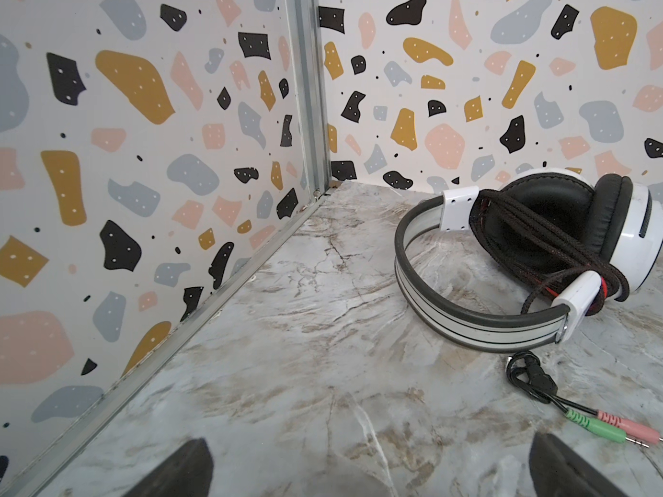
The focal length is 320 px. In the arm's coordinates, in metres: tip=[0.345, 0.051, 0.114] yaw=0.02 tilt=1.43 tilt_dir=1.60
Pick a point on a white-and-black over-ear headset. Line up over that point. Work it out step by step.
White-and-black over-ear headset: pixel (575, 236)
Going straight down, the gripper lands: below the image
Gap right in the image ~ 0.168 m
Gap up in the image ~ 0.182 m
Image right, in the arm's axes = (cos(yaw), sin(yaw)) = (cos(0.02), sin(0.02)) = (1.000, 0.020)
Image up, in the arm's axes = (-sin(yaw), cos(yaw)) = (-0.020, 1.000)
Move = gap right * image right + gap up * image up = 0.168 * (1.000, 0.020) + 0.182 * (-0.020, 1.000) = (0.164, 0.185) m
Goal = tip + move = (0.345, 0.051) + (0.164, 0.185) = (0.509, 0.236) m
Length of the move = sqrt(0.164**2 + 0.185**2) = 0.247 m
Already lined up (within 0.02 m)? 0.247 >= 0.02, so no
